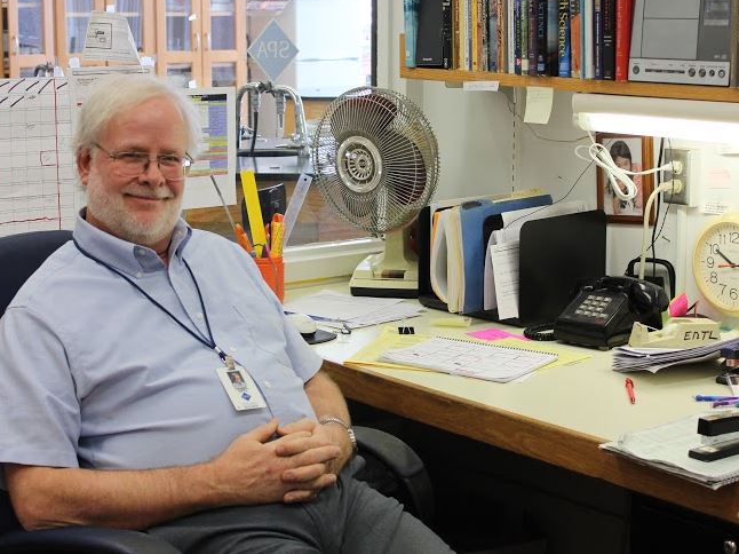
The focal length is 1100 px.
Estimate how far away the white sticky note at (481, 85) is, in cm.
262.5
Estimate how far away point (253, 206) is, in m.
2.617
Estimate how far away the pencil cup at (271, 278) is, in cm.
261.9
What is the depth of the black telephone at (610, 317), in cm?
232.8
